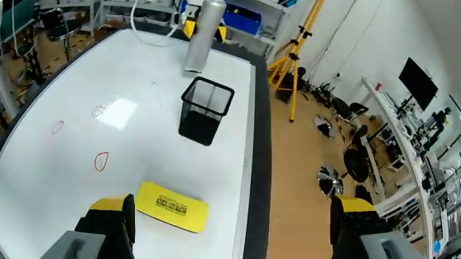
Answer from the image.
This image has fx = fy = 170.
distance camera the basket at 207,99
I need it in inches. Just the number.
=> 13.5
